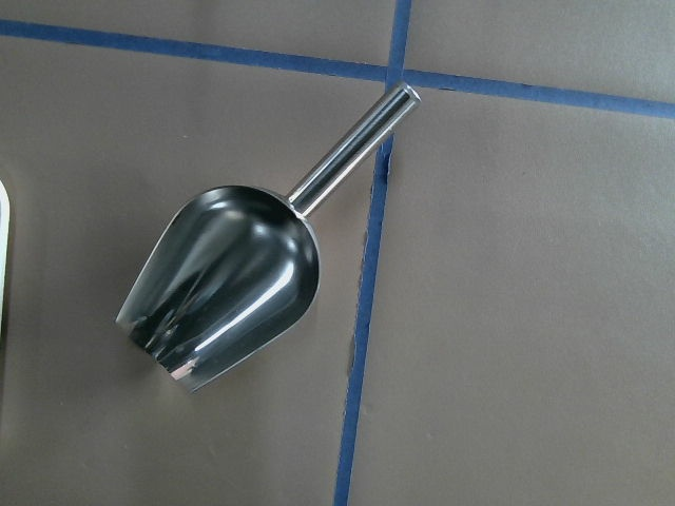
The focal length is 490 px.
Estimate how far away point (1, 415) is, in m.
0.338
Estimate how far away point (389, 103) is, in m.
0.271
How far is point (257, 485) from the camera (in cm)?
34.6
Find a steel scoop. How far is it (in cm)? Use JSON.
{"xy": [228, 278], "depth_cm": 30.2}
